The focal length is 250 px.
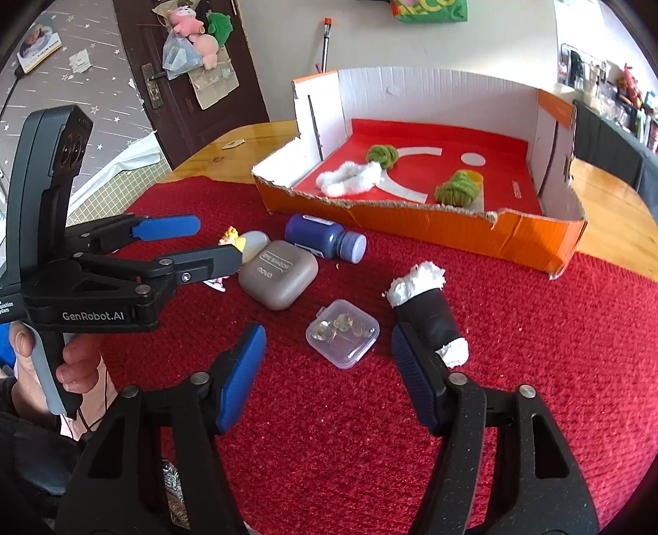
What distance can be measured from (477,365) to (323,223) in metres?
0.139

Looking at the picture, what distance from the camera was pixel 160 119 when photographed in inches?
35.02

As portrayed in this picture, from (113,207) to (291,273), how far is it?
1.129m

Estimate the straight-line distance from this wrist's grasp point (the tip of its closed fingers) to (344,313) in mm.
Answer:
19

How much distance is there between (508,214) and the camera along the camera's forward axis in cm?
11.5

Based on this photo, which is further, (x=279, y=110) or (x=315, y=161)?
(x=279, y=110)

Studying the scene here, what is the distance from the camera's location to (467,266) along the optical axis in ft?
0.528

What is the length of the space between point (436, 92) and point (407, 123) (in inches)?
2.48

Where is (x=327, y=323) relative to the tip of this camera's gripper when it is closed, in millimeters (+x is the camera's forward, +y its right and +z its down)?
(14, -1, -2)

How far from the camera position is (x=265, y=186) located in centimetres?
21.0

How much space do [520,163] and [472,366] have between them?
10.83 inches

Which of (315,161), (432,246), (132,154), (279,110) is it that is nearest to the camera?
(432,246)

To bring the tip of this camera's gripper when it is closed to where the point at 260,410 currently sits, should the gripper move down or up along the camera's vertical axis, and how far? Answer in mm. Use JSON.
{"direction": "down", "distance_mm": 47}

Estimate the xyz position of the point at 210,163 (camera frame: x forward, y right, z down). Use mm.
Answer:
(423, -224, -192)

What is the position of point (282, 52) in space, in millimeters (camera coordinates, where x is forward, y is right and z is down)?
(1093, -268, -1239)

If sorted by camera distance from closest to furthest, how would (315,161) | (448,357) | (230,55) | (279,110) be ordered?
1. (448,357)
2. (315,161)
3. (230,55)
4. (279,110)

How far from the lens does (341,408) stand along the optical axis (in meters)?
0.119

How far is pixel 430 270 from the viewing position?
14.4 centimetres

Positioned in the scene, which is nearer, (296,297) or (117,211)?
(296,297)

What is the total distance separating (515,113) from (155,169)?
1296mm

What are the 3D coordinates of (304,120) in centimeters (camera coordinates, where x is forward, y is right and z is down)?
(25.9, -2.7, -16.5)

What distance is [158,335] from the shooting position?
17.1cm

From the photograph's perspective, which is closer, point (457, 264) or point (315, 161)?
point (457, 264)

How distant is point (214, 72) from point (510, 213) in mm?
1540

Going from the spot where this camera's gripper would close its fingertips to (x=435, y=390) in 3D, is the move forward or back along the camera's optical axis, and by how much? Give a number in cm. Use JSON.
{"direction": "back", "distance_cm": 6.2}

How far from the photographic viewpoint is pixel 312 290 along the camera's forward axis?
0.175 m

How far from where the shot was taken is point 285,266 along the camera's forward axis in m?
0.169
